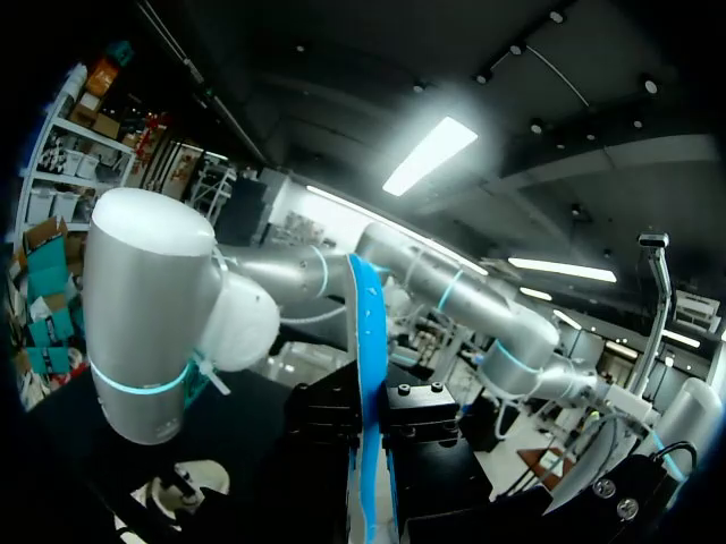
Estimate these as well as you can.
Tell me the depth offset from pixel (231, 218) to pixel (568, 288). [m] Just the number.
Answer:
2.34
Kindly provide the distance between pixel (224, 222) and pixel (231, 218). [m] Just the number.
Answer:
0.08
Pixel (258, 462) — depth? [m] Just the number.
Answer:
0.39
Seen from the camera, which is farther off, pixel (564, 206) or pixel (477, 211)?
Answer:
pixel (477, 211)
